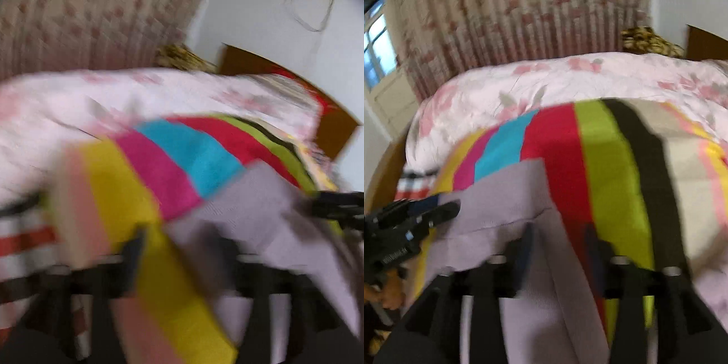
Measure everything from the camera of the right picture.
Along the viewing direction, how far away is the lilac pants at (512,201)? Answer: 144mm
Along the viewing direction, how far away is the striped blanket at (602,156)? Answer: 152mm
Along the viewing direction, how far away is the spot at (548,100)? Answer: 403mm
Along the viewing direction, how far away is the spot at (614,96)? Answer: 360mm
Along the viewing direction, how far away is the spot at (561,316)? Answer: 87mm
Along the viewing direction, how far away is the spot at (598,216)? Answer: 125mm
